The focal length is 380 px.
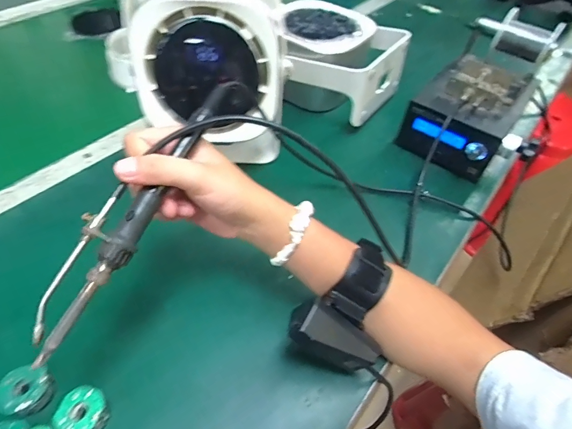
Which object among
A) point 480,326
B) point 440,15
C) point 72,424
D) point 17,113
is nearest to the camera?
point 72,424

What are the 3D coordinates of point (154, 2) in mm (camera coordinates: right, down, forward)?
(-121, -195, 346)

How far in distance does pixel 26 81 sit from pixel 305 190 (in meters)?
0.854

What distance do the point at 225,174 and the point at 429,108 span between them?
310mm

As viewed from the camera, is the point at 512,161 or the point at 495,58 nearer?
the point at 512,161

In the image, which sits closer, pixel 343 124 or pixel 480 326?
pixel 480 326

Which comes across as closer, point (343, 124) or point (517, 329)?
point (517, 329)

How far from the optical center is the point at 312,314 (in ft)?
0.909

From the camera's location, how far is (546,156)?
3.359 feet

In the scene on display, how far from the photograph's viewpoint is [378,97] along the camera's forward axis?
547 mm

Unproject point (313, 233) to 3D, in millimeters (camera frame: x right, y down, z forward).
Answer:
(22, 15, 305)

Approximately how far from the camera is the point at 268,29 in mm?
365

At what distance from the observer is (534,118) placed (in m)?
0.594

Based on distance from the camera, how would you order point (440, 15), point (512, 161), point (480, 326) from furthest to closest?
point (440, 15) > point (512, 161) > point (480, 326)

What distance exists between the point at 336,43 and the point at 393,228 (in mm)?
254

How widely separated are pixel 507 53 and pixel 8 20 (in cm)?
86.5

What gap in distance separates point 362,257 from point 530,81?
42.2 cm

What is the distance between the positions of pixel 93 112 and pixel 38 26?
0.751 feet

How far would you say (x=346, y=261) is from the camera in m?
0.298

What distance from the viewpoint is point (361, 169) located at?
0.532 metres

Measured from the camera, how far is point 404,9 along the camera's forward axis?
0.884 metres

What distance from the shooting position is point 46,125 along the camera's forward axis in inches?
39.58

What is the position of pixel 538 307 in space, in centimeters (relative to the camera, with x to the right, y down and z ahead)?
(26.3, 9.6, 39.1)
